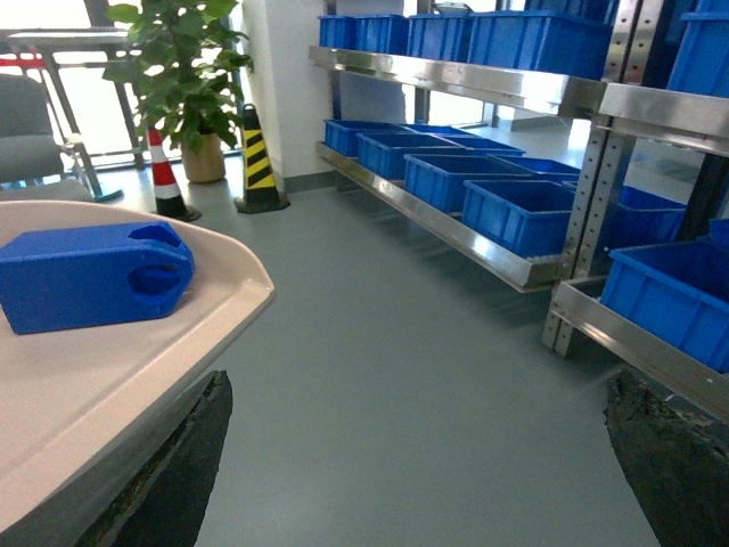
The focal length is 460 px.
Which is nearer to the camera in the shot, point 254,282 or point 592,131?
point 254,282

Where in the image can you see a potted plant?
[187, 67]

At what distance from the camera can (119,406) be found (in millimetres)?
206

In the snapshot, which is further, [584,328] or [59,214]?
[584,328]

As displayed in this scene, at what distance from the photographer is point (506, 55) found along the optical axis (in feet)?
4.66

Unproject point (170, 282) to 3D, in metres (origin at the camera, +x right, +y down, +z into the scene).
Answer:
(-0.120, 0.000, 0.269)

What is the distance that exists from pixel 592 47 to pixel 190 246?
146.2 centimetres

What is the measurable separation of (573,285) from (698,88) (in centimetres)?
61.7

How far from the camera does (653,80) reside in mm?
1170

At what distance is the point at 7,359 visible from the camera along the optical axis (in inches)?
9.38

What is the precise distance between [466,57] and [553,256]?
2.579 feet

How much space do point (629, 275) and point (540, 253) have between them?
38.8 centimetres

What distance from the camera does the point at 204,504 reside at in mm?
90

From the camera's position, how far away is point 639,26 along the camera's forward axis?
1.13 m

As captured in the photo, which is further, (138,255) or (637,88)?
(637,88)

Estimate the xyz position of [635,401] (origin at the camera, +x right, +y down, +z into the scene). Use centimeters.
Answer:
(5.1, 2.4, 8.9)

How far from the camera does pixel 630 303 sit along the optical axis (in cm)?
120.5

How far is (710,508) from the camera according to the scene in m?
0.07
